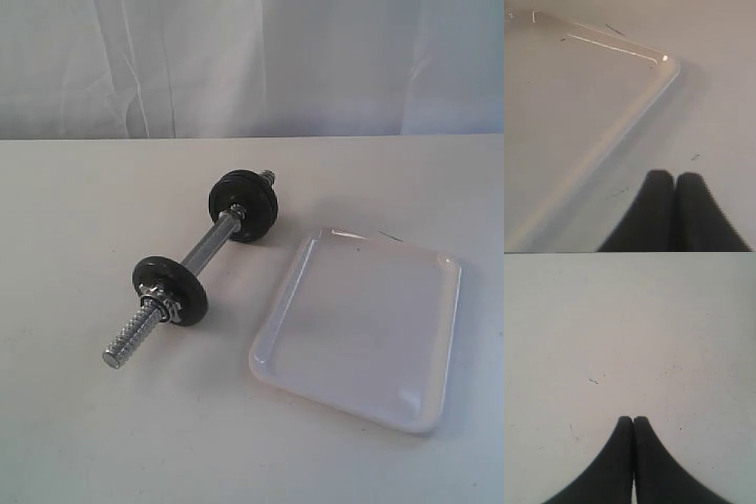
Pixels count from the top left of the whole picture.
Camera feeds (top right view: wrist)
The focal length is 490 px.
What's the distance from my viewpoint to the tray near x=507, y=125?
That's 384 mm.
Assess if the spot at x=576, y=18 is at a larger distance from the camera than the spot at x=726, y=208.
Yes
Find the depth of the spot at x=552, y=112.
Its depth is about 394 mm.
